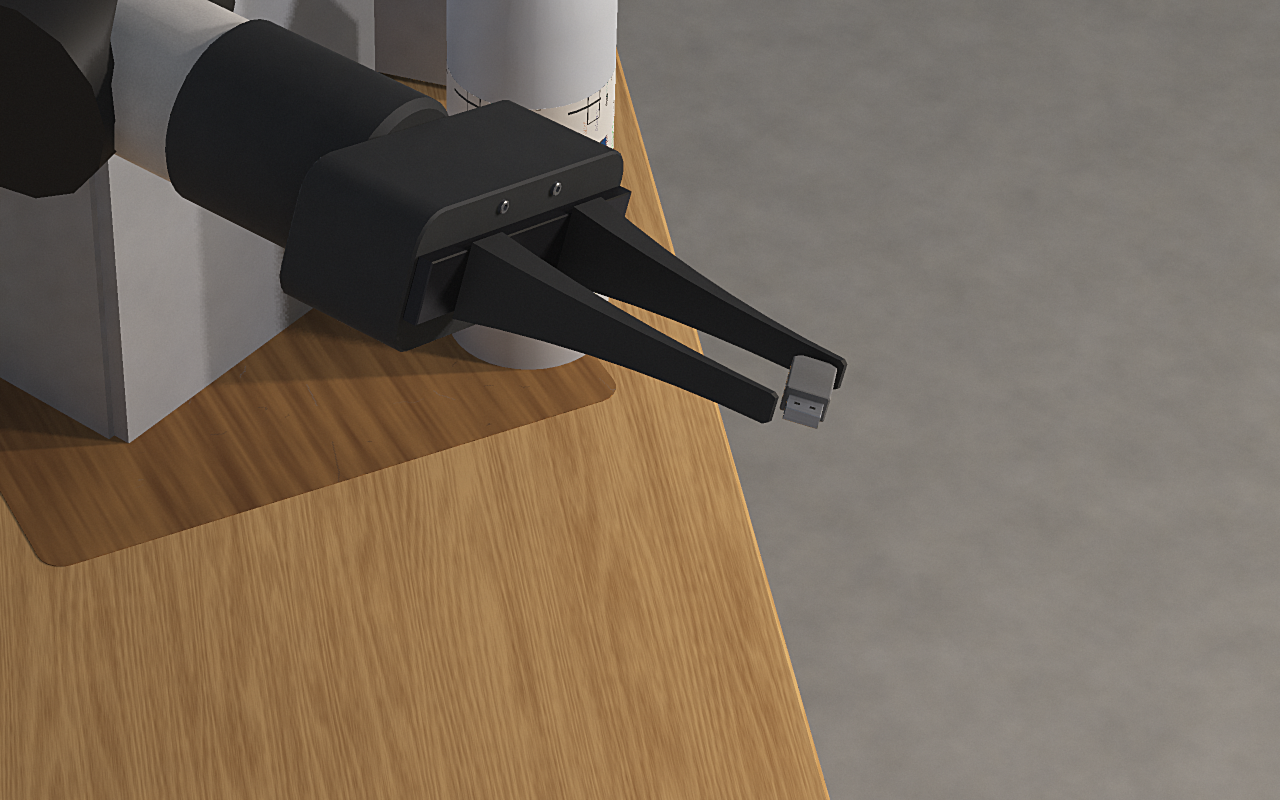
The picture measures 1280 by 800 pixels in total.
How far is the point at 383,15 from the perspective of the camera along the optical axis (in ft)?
6.440

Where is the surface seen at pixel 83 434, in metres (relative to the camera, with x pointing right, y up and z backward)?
(-0.254, -0.016, -1.770)

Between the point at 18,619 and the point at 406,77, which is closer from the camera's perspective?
the point at 18,619

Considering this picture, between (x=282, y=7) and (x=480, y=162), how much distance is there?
41.5 cm

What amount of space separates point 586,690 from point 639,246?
14.12 inches

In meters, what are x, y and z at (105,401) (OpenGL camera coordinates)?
(-0.241, -0.001, -1.753)

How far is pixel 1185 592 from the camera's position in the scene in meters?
3.014

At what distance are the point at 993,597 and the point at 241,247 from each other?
1.330 metres

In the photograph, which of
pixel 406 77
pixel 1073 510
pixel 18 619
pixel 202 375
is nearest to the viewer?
pixel 18 619

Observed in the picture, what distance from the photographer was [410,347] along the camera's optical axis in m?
1.302

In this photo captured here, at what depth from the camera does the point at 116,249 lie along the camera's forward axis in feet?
5.559

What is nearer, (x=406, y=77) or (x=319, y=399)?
(x=319, y=399)

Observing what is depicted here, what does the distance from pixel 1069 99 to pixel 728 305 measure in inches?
87.56

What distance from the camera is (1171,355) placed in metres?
3.234

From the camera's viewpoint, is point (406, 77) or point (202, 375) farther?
point (406, 77)

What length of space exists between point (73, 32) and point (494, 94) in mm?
381

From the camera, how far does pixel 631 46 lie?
3551mm

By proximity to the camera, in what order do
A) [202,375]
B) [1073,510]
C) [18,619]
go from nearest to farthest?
1. [18,619]
2. [202,375]
3. [1073,510]

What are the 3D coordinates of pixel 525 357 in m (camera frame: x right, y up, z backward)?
(-0.053, 0.020, -1.809)

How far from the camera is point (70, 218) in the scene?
169.6 centimetres

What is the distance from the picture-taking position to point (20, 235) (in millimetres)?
1727

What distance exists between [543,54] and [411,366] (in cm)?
18.9

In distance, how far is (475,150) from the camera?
133.8cm
